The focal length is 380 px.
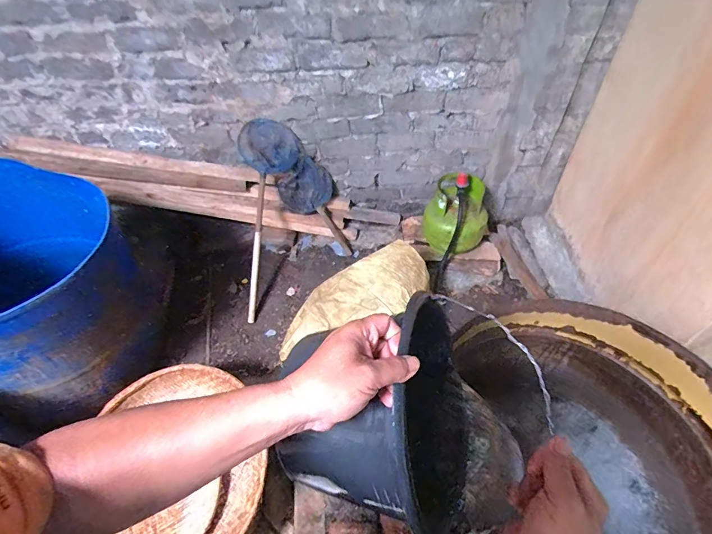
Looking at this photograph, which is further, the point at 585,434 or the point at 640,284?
the point at 640,284

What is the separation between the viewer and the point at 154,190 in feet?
5.19

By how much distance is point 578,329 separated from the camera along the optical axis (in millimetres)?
873

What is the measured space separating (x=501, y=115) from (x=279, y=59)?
2.820 ft

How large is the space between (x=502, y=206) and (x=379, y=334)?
5.273ft

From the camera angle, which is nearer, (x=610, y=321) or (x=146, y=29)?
(x=610, y=321)

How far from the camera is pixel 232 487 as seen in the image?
1.04 meters

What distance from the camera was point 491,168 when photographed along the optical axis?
1667 millimetres

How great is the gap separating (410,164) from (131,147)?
1.17 meters

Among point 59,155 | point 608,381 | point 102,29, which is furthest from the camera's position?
point 59,155

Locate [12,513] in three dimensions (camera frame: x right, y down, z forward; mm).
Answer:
(-216, 155, 237)

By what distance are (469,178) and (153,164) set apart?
131.3 centimetres

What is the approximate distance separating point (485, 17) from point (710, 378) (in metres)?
1.17

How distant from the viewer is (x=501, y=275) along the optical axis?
1651mm

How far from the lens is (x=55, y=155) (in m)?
1.42

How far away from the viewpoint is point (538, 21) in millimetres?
1219

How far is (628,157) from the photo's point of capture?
1.26 m

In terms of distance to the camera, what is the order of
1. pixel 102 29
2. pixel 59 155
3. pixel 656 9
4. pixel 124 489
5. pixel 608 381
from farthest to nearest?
pixel 59 155 > pixel 102 29 > pixel 656 9 > pixel 608 381 > pixel 124 489

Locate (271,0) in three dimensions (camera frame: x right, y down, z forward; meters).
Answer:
(-0.265, -0.834, 1.181)

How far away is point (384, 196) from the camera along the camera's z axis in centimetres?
179.3

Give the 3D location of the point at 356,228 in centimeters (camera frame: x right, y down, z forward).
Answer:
(0.4, -19.8, 191.8)

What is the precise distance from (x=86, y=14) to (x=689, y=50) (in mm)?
1793

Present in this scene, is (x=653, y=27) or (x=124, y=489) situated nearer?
(x=124, y=489)
